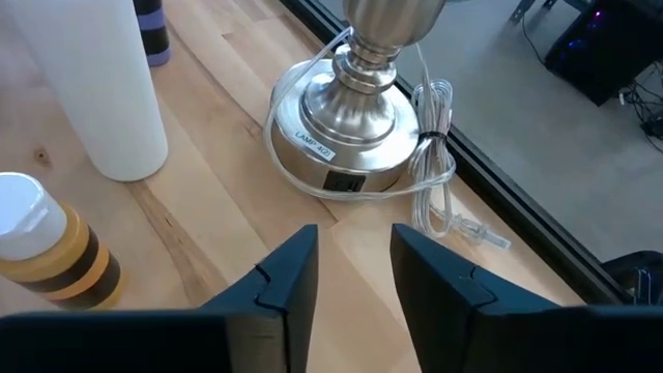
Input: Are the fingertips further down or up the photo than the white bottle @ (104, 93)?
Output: down
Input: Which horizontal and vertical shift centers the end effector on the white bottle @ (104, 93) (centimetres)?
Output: 12.7 left and 3.9 up
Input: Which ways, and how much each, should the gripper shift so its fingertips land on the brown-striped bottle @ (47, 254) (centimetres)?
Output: 12.1 left, 1.5 down and 1.6 forward
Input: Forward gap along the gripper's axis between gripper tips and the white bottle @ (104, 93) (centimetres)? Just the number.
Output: 8.2
